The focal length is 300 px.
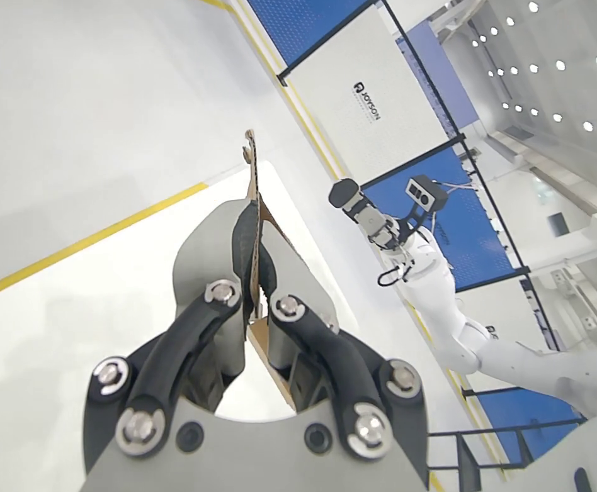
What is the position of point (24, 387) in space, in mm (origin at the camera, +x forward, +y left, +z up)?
(254, 262, -139)

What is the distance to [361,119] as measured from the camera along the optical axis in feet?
9.964

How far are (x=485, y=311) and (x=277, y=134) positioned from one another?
2951mm

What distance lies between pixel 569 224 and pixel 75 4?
6.817m

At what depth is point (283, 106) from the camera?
2.831 meters

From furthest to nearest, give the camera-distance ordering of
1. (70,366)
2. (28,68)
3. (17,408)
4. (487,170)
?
1. (487,170)
2. (28,68)
3. (70,366)
4. (17,408)

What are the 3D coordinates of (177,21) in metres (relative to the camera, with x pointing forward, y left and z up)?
(1.851, 0.821, 1.548)

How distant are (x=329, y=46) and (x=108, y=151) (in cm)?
257.0

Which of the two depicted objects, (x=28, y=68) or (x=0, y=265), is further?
(x=28, y=68)

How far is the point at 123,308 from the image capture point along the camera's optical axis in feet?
1.207

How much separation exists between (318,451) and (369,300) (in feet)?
9.281

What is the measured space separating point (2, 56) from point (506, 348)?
1744 millimetres

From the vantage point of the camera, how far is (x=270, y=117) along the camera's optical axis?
2499 mm

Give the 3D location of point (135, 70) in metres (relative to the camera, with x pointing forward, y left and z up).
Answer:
(1.370, 0.827, 0.900)

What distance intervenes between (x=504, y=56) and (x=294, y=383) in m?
7.397

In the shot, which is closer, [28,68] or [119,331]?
[119,331]

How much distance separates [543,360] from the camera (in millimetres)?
653

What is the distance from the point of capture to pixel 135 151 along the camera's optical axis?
3.981 ft

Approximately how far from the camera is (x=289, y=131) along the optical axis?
272.4cm

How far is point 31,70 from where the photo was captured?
918 mm

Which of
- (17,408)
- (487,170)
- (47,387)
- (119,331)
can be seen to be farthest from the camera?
(487,170)

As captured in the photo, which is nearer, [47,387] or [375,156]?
[47,387]

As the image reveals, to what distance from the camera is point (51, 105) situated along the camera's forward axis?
3.116 ft
